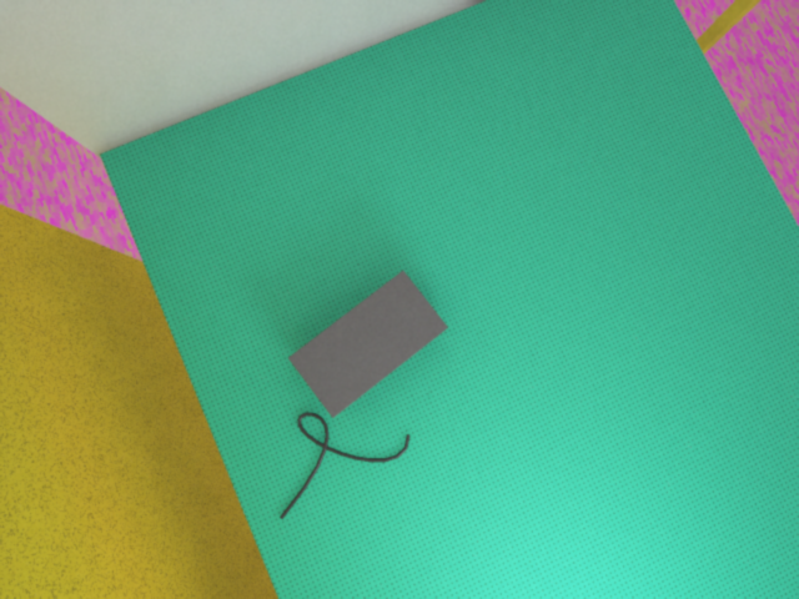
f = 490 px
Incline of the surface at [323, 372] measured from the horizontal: 0°
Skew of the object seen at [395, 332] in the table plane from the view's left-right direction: 38°
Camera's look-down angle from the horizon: 83°
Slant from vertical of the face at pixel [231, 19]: 0°
